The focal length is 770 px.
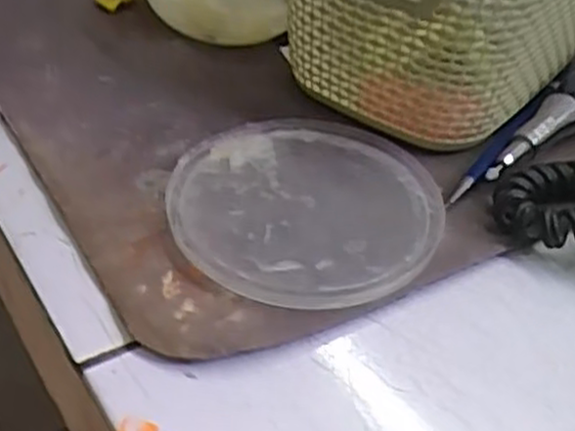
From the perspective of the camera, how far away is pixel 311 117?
346 mm

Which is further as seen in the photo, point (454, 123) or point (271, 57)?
point (271, 57)

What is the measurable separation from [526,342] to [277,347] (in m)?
0.09

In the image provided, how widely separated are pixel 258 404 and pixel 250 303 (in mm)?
39

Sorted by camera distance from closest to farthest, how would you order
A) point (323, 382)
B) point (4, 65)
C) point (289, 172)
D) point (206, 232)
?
point (323, 382), point (206, 232), point (289, 172), point (4, 65)

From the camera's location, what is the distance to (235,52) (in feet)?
1.30

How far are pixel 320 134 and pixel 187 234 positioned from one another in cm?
8.7

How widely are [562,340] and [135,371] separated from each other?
14.4cm

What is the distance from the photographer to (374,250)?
0.919 feet

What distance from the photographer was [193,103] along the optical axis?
354mm

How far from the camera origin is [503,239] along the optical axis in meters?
0.30

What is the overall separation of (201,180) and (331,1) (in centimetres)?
9.1

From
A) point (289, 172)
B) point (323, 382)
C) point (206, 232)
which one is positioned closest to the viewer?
point (323, 382)

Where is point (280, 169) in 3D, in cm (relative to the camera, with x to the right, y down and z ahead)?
(-0.3, -1.9, 31.5)

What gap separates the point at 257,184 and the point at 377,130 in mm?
62

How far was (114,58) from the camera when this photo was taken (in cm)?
37.8

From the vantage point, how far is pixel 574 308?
0.904ft

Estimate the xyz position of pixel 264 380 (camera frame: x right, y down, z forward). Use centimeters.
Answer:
(-0.7, 5.3, 24.4)

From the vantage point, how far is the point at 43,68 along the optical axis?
1.214 ft

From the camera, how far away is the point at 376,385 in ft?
0.80

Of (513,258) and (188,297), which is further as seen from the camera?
(513,258)

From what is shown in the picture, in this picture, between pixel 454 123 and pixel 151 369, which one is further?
pixel 454 123

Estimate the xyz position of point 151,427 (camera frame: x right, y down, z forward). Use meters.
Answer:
(-0.041, 0.063, 0.229)
